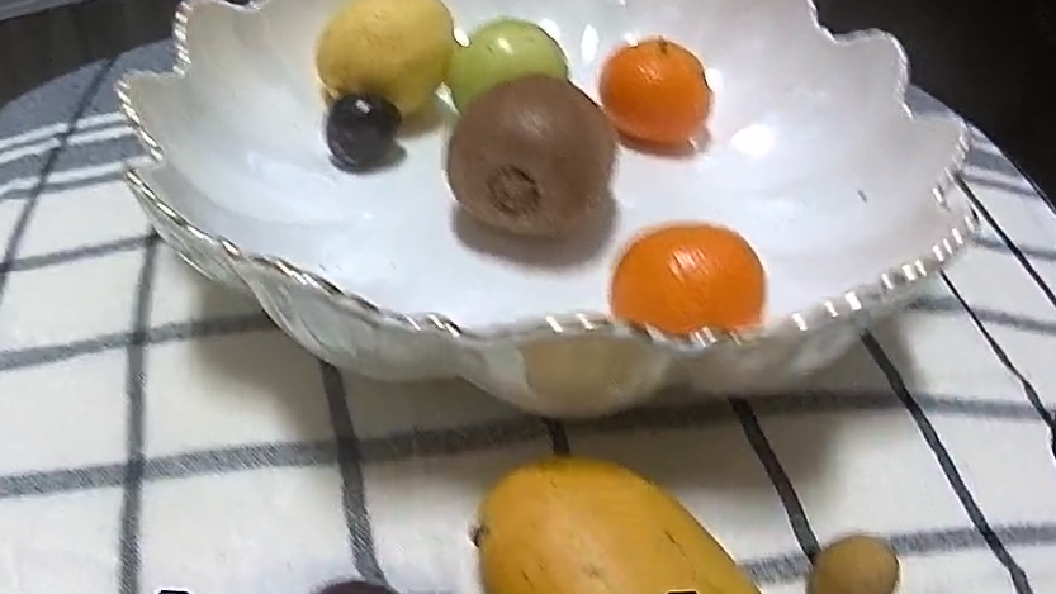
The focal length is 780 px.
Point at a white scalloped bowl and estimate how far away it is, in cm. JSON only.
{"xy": [818, 161], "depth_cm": 26.7}
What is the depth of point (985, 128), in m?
0.54
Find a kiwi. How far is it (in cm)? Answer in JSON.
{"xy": [530, 150], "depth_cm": 22.6}
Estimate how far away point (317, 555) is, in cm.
19.4
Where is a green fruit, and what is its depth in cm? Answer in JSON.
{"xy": [508, 47], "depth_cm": 26.9}
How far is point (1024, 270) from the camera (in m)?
0.26
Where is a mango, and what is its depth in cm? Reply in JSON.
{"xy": [578, 545], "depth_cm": 15.6}
